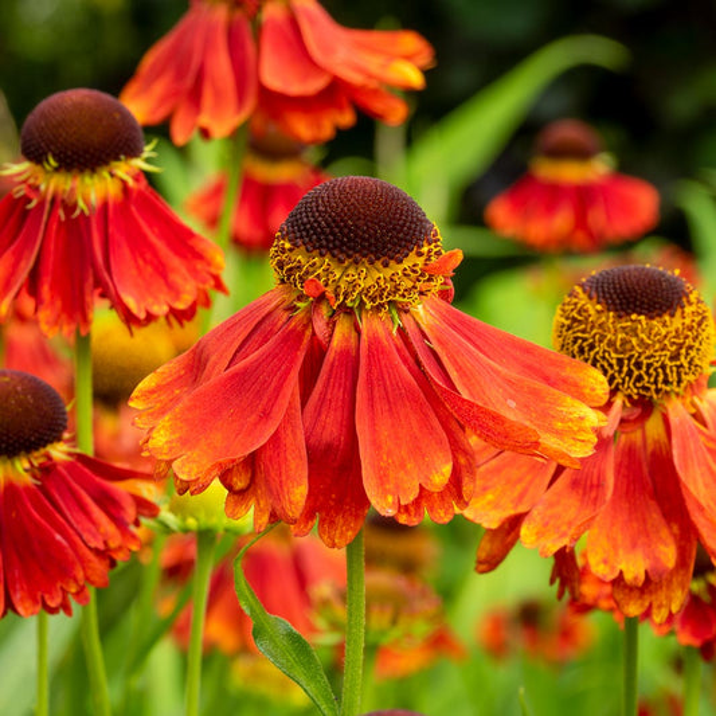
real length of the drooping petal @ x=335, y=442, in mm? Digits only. 27
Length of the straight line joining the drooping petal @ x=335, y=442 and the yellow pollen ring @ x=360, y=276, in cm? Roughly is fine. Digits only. 2
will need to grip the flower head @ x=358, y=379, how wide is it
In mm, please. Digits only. 54
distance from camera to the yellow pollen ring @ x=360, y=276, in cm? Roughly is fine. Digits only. 24
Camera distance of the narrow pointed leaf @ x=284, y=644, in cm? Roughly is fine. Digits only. 23
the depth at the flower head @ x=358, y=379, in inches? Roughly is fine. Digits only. 9
